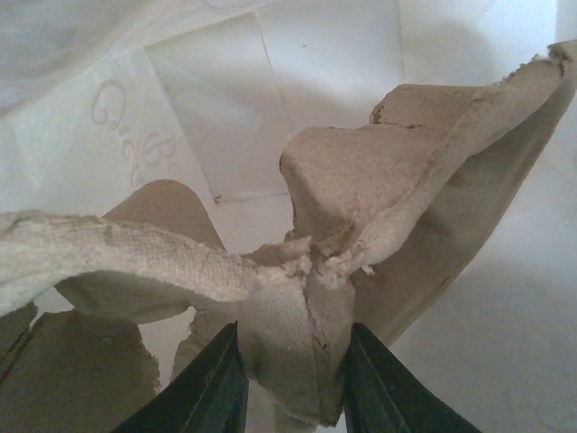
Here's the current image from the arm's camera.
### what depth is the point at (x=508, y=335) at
20.4 centimetres

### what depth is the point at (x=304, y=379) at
8.8 centimetres

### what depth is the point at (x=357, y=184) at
9.2 centimetres

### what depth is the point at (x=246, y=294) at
8.1 centimetres

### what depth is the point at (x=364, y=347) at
7.8 centimetres

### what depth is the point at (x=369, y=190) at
9.0 centimetres

